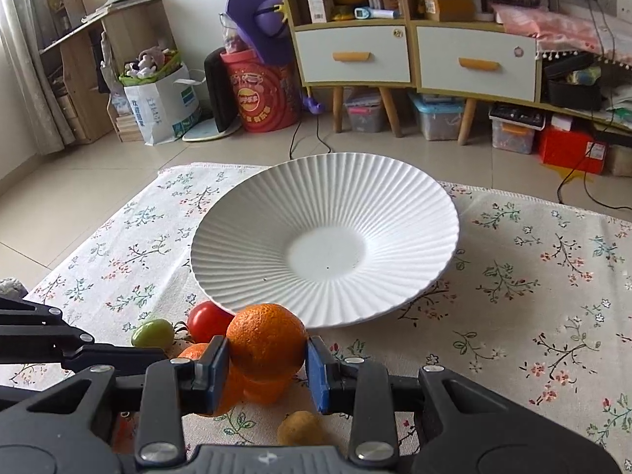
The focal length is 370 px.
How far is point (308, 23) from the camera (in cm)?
101.2
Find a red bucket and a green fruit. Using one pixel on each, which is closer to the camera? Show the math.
Red bucket: at (265, 90), depth ≈ 127.0 cm
Green fruit: at (156, 333), depth ≈ 26.1 cm
Compare the depths: 26.1 < 127.0
Closer: green fruit
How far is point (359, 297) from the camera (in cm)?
23.1
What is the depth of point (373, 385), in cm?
8.3
